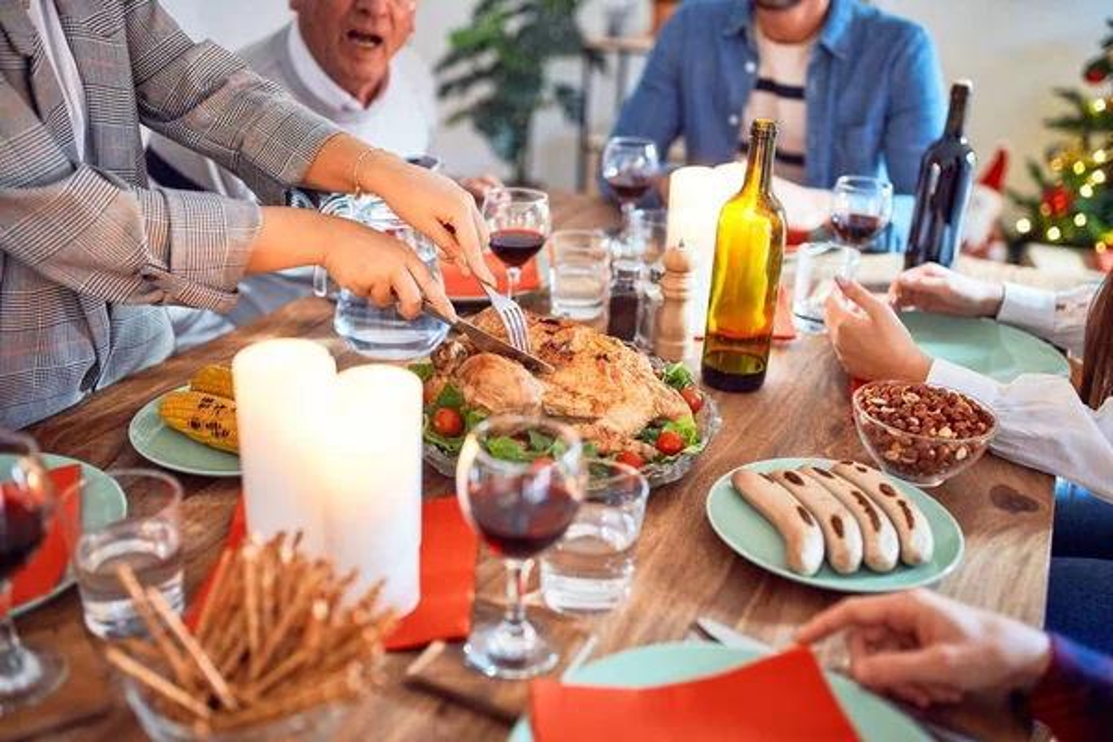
The actual distance between the glass serving platter near (650, 472) and the green glass bottle near (746, 273) is close to 0.35 m.
Taking depth into account, the red cloth napkin near (434, 575) and the roasted turkey near (570, 392) are 0.30 m apart.
The range offset of the green glass bottle near (746, 273) beyond the glass serving platter near (650, 472) is 0.26 m.
A string stretched from the wine glass with red wine near (518, 525) to pixel (286, 466) would measure 0.20 m.
From where the picture was taken, the roasted turkey near (570, 392) is about 1.56 m away.
